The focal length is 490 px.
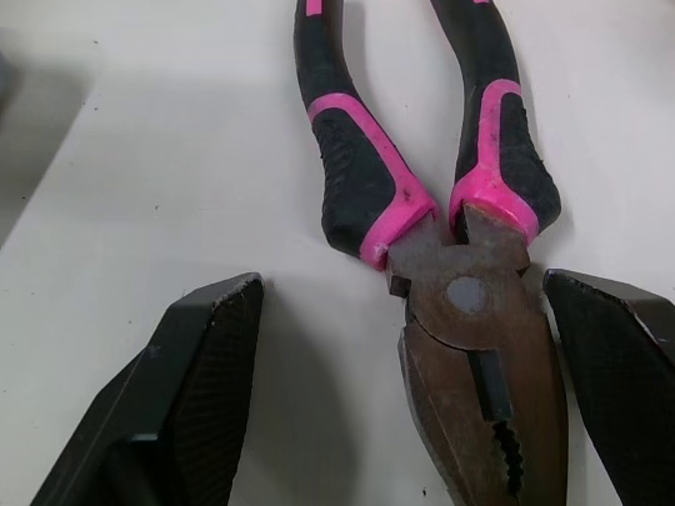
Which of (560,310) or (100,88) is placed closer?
(560,310)

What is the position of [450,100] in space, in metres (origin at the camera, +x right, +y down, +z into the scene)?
(0.030, -0.041, 0.129)

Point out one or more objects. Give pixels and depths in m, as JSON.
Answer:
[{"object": "pliers", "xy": [468, 291], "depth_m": 0.088}]

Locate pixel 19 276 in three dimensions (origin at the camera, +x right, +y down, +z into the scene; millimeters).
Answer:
(-68, 5, 108)

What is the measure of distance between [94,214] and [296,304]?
5.2 centimetres

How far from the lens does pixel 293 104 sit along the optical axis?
13.2 centimetres

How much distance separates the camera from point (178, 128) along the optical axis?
0.420 ft

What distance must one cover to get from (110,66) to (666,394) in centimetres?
14.9

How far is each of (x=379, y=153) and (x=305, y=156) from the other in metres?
0.027

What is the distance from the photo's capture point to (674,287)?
0.102 meters

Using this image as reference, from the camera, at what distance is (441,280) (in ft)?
0.293

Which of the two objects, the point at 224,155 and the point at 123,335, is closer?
the point at 123,335

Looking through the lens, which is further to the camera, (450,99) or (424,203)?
(450,99)

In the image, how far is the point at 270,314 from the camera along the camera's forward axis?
0.103m

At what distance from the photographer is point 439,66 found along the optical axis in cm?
13.6

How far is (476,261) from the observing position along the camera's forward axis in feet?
0.300

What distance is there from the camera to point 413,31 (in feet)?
0.475
